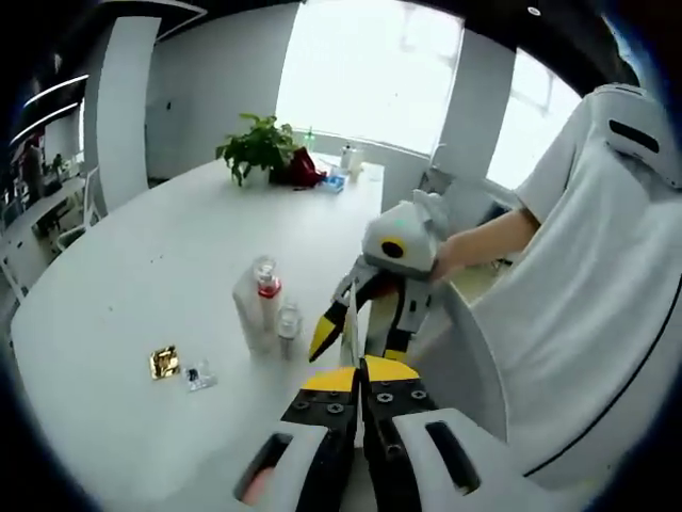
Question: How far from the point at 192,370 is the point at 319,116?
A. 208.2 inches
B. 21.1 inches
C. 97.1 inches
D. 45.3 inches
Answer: C. 97.1 inches

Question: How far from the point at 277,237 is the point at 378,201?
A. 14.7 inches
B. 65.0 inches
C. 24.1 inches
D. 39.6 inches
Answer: C. 24.1 inches

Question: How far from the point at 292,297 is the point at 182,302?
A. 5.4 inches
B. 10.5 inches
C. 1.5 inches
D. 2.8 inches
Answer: B. 10.5 inches

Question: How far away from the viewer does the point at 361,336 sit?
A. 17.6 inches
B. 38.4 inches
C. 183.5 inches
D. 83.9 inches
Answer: A. 17.6 inches

